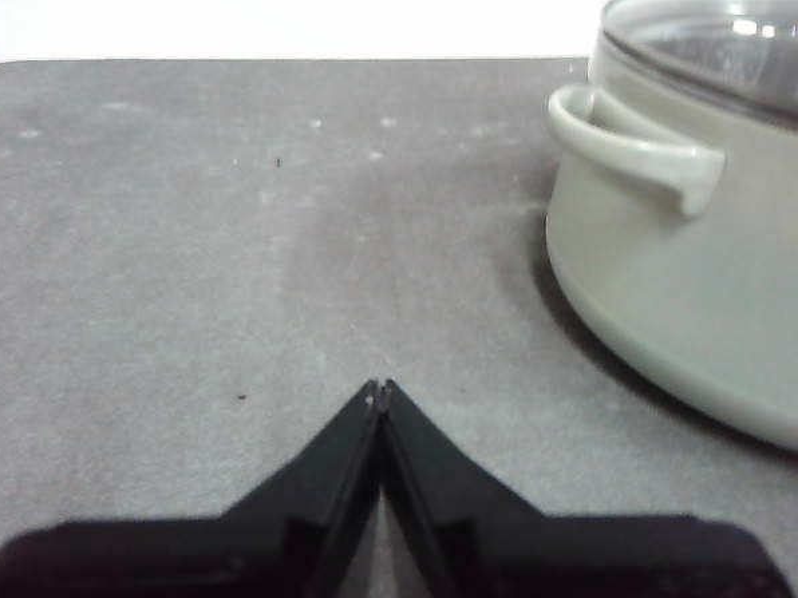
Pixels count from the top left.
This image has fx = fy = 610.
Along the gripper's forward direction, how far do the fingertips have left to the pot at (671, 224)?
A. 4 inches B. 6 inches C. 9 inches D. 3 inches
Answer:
A. 4 inches
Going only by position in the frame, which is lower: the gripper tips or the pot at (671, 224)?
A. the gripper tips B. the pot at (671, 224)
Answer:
A. the gripper tips
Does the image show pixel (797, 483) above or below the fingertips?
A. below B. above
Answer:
A. below
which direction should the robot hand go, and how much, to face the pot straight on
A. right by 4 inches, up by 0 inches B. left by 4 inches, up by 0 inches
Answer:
A. right by 4 inches, up by 0 inches
